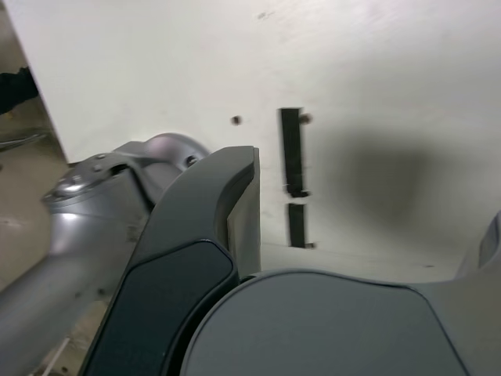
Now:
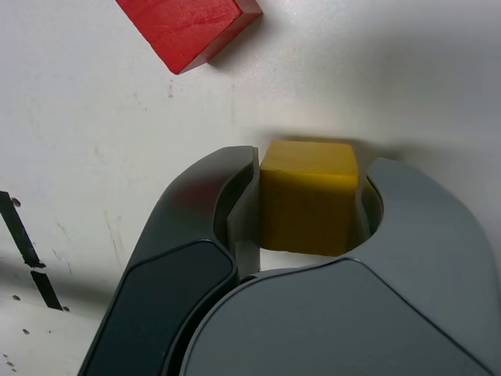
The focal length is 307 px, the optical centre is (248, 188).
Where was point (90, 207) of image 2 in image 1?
[423, 89]
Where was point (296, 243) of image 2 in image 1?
out of view
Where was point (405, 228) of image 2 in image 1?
moved
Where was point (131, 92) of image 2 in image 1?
out of view
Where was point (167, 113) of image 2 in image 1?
out of view
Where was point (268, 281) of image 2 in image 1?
on the gripper
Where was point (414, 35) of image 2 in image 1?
out of view
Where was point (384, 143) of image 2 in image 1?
out of view
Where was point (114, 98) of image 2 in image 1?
out of view
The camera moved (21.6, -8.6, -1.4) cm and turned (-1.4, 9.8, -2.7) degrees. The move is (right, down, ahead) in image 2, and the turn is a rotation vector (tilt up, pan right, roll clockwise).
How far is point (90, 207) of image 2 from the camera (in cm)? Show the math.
In image 1: (423, 89)
Lens distortion: small
Without the rotation = (423, 89) rotated by (1.4, -9.8, 2.7) degrees = (364, 95)
Disparity in x = 364 − 90 = 274 px
Pixels from centre = 364 − 248 = 116 px
Depth = (focal length × move right − pixels from centre × move ahead) / disparity = (307 × 21.6 − 116 × (-1.4)) / 274 = (6631.2 − (-162.4)) / 274 = 6793.6 / 274 = 24.8 cm
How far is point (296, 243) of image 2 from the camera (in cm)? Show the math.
In image 1: out of view, so can't triangulate
Estimated depth ≈ 12.4 cm
